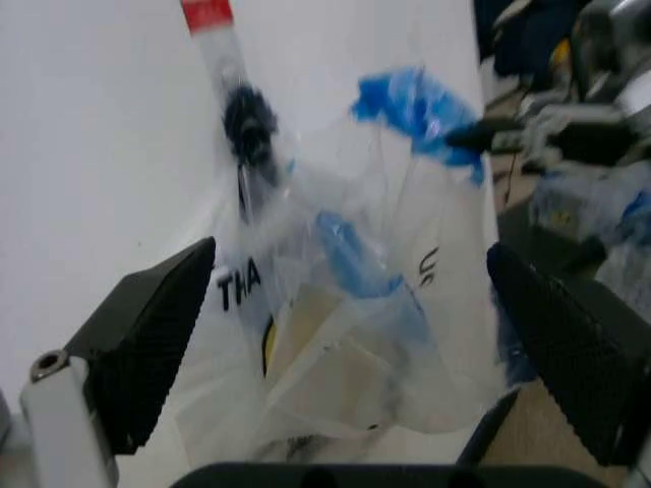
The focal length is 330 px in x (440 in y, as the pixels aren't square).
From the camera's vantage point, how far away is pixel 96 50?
0.28 m

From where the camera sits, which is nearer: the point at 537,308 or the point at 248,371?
the point at 537,308

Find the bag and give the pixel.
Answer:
(346, 315)

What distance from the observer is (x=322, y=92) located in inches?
16.56

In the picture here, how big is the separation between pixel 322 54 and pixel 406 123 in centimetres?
17.5

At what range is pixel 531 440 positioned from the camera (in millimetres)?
689

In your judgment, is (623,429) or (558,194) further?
(558,194)

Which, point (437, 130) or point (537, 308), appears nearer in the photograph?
point (537, 308)

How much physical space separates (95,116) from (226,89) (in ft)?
0.40

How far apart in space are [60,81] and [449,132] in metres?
0.33

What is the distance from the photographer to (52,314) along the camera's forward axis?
26.7cm

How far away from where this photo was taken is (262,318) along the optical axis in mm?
366

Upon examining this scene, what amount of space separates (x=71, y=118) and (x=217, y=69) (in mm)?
134

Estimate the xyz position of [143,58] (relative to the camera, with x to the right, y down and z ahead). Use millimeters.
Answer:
(-164, -130, 301)

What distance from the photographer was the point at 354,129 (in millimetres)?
454

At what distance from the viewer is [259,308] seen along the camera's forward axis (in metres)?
0.36

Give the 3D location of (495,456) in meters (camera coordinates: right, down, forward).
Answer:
(0.364, 0.330, 0.695)

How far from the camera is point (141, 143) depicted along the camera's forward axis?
302mm
